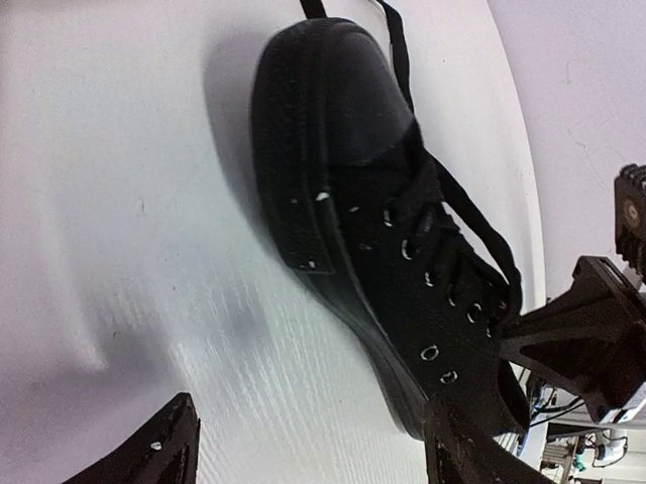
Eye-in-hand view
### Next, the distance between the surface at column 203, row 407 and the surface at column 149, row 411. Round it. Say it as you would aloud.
two centimetres

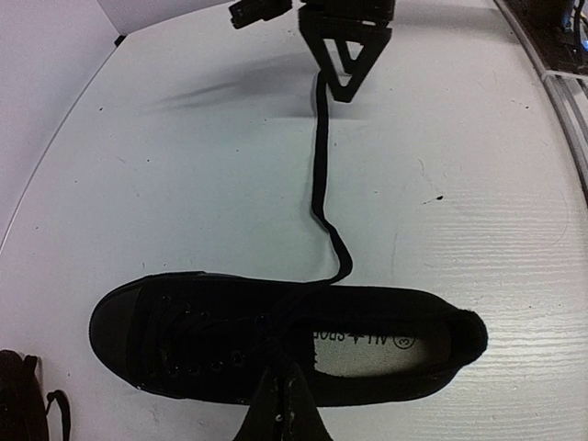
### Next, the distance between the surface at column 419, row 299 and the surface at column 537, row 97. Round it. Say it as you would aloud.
twenty-five centimetres

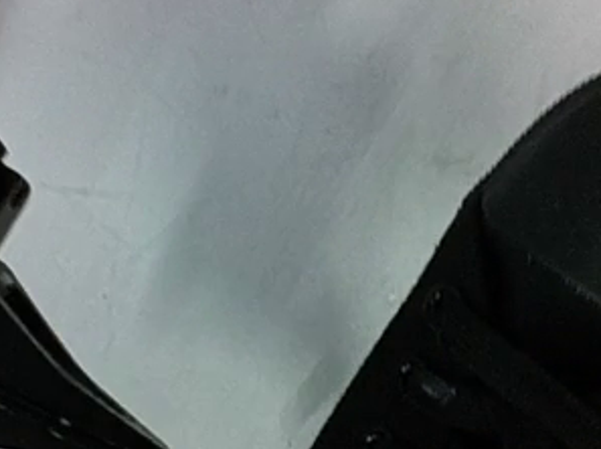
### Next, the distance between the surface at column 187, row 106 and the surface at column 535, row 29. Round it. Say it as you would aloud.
fourteen centimetres

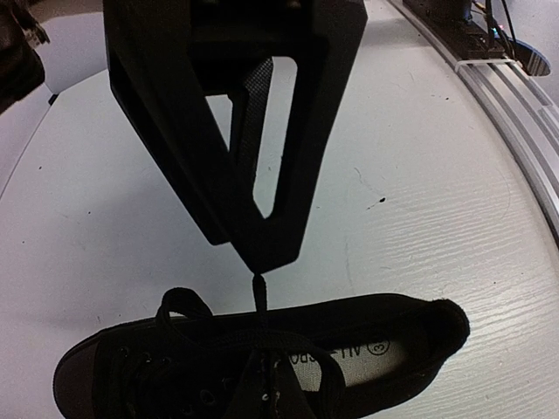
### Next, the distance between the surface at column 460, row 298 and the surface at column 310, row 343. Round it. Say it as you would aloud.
eleven centimetres

